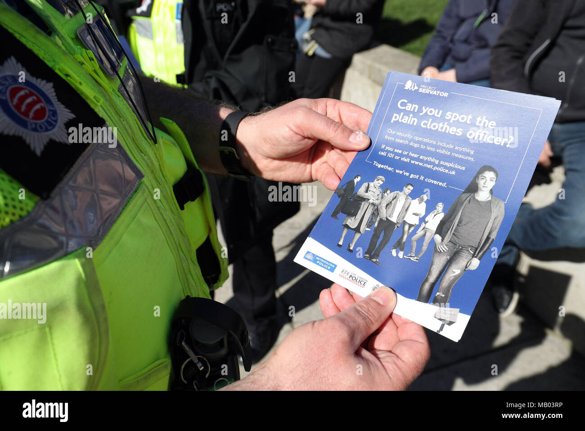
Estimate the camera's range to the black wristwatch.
61.1 cm
